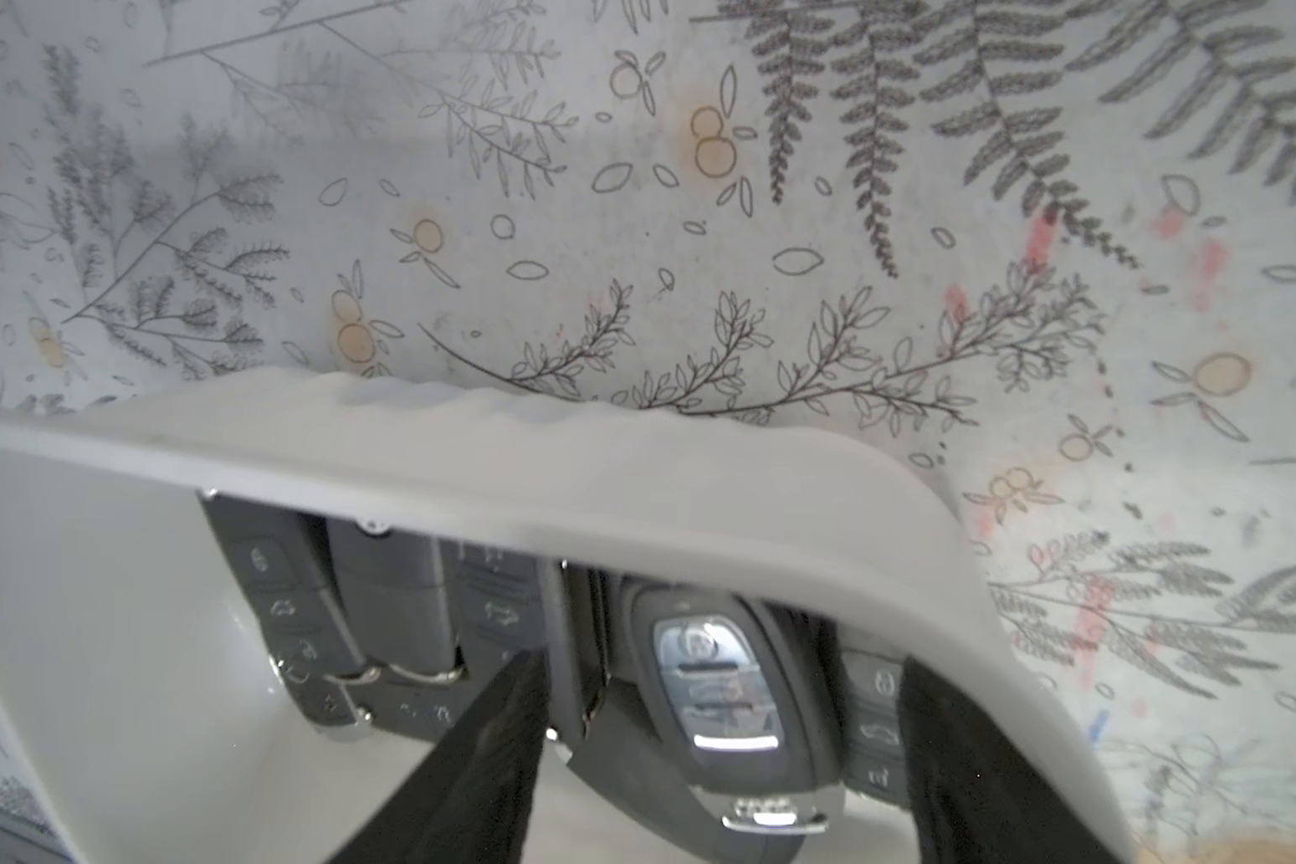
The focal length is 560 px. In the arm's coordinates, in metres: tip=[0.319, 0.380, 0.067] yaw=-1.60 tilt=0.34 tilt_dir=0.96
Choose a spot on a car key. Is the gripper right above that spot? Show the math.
Car key: pixel (724, 694)
Spot straight below the gripper: (781, 521)
Gap right in the picture ≈ -0.006 m
Gap up in the picture ≈ -0.024 m
Picture right, in the arm's axes = (cos(yaw), sin(yaw)) = (cos(-1.60), sin(-1.60)) = (-0.029, -1.000)
Picture up, in the arm's axes = (-sin(yaw), cos(yaw)) = (1.000, -0.029)
Move = gap right × picture right + gap up × picture up = -0.006 × (-0.029, -1.000) + (-0.024) × (1.000, -0.029) = (-0.024, 0.007) m
Target = tip + move = (0.319, 0.380) + (-0.024, 0.007) = (0.295, 0.387) m
Length of the move = √((-0.024)² + 0.007²) = 0.025 m
Lined up (within 0.02 m)? 0.025 ≥ 0.02, so no
